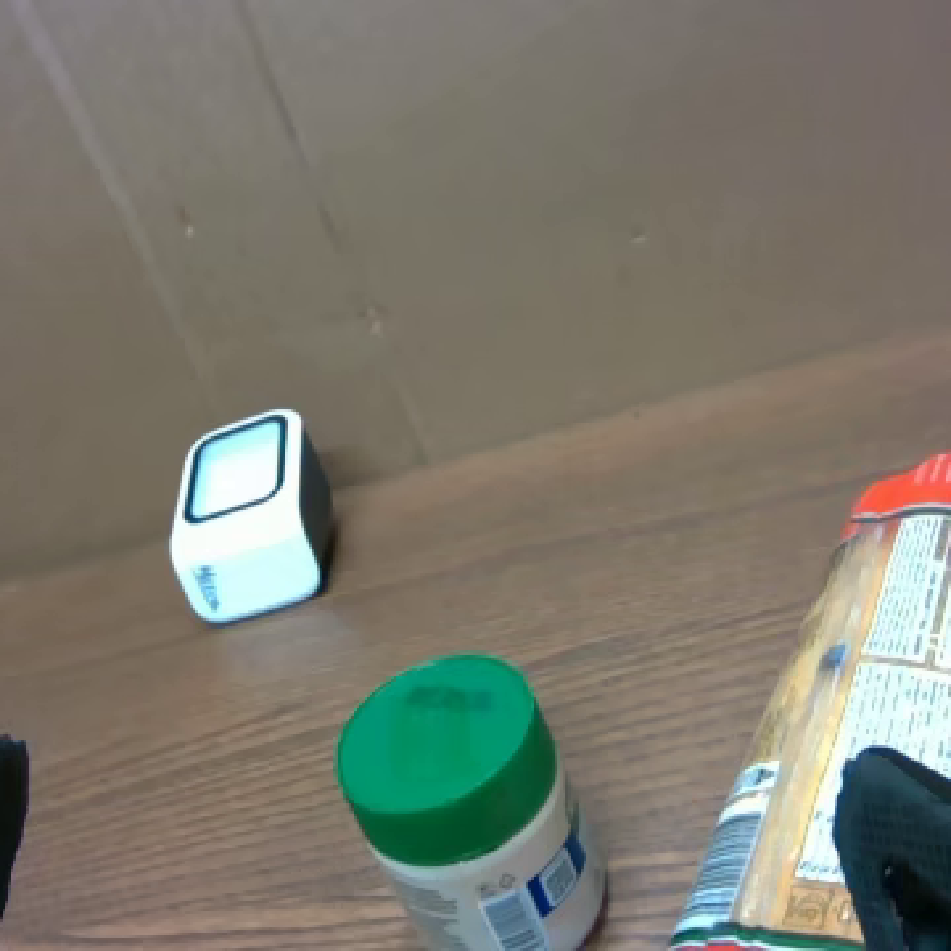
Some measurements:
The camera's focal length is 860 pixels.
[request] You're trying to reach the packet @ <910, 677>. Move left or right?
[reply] Right.
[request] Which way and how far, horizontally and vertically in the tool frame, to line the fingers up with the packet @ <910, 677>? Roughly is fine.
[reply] 14 centimetres to the right; 9 centimetres down.
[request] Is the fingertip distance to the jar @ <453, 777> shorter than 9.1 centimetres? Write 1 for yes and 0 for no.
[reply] 0
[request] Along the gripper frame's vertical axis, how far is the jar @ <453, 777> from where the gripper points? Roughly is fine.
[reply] 11 centimetres down.
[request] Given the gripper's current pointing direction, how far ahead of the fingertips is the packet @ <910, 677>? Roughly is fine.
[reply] About 14 centimetres.
